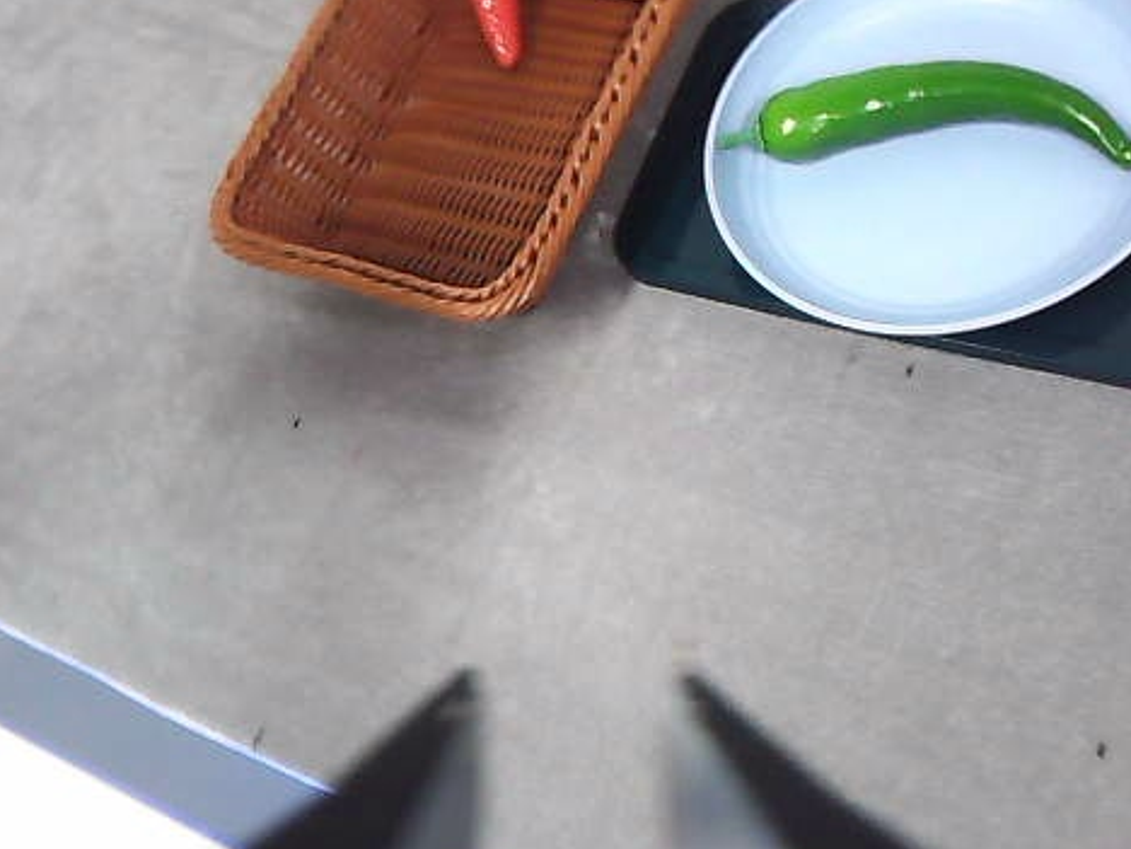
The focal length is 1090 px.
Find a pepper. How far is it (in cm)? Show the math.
Position in the image: (815, 119)
Edges: (763, 108), (1113, 116)
Size in pixels = √((1113 - 763)² + (116 - 108)²) = 350 px
Real size ≈ 14.2 cm
Distance from the camera = focal length × real size / size in pixels = 1090 × 14.2 / 350 = 44.2 cm
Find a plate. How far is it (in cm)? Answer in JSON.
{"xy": [960, 228], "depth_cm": 47.0}
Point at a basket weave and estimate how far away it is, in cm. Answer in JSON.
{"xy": [407, 172], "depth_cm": 57.7}
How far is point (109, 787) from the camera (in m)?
0.527
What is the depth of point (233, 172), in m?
0.548
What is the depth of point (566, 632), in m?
0.468
